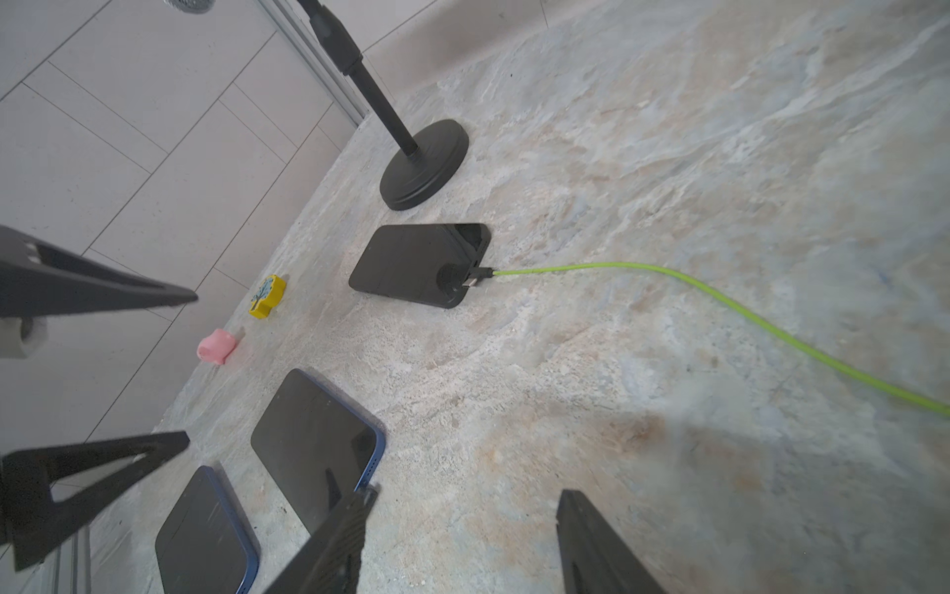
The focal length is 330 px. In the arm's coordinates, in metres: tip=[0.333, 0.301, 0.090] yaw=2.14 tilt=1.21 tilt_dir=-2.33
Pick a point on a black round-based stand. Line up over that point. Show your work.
Black round-based stand: at (417, 174)
Spot straight below the gripper: (553, 538)
Offset right in the image ≈ -0.085 m
Offset up in the image ≈ 0.304 m
Image right, in the arm's axes = (cos(yaw), sin(yaw)) = (cos(2.14), sin(2.14)) = (-0.539, 0.842)
Image up, in the arm's axes = (-sin(yaw), cos(yaw)) = (-0.842, -0.539)
Move = offset right * image right + offset up * image up = -0.085 * (-0.539, 0.842) + 0.304 * (-0.842, -0.539) = (-0.210, -0.235) m
Goal = tip + move = (0.333, 0.301) + (-0.210, -0.235) = (0.123, 0.066) m
Distance to move = sqrt((-0.210)^2 + (-0.235)^2) = 0.315 m
Lined up to begin with (within 0.02 m)? 0.315 >= 0.02, so no
